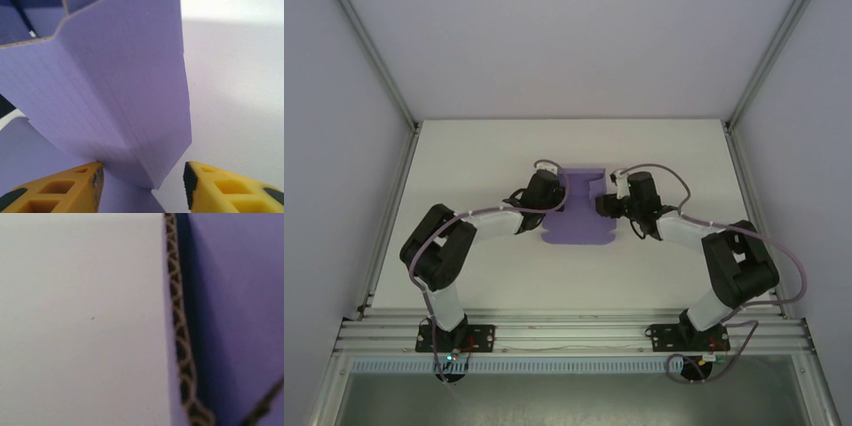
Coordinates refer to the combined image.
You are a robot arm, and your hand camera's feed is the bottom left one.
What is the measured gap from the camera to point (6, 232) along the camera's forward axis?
0.214m

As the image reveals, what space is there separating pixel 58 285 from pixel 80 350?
40 mm

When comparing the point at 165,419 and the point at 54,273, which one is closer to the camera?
the point at 165,419

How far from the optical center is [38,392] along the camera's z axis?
172mm

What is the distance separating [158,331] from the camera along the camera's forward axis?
0.621ft

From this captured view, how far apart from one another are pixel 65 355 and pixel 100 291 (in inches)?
1.59

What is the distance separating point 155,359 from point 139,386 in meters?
0.016

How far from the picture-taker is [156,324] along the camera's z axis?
0.192 metres

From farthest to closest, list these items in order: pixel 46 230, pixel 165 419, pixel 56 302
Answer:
1. pixel 46 230
2. pixel 56 302
3. pixel 165 419

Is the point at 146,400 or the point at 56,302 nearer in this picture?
the point at 146,400

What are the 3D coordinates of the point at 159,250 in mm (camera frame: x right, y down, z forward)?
(11, -40, 215)

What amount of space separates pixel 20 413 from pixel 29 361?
0.025 metres

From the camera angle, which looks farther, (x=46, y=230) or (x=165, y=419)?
(x=46, y=230)

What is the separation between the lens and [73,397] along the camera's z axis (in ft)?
0.562

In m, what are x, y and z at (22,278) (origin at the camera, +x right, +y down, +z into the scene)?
(-0.062, -0.021, 0.201)

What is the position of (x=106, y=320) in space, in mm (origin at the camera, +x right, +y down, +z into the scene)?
(-18, 1, 191)

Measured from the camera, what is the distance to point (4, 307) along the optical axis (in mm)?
192

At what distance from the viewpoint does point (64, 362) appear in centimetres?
17.9

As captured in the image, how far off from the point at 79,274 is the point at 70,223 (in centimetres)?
3.6

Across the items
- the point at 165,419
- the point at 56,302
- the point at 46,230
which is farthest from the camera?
the point at 46,230

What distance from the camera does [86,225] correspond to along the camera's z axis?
0.723 feet

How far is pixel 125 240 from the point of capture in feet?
0.711
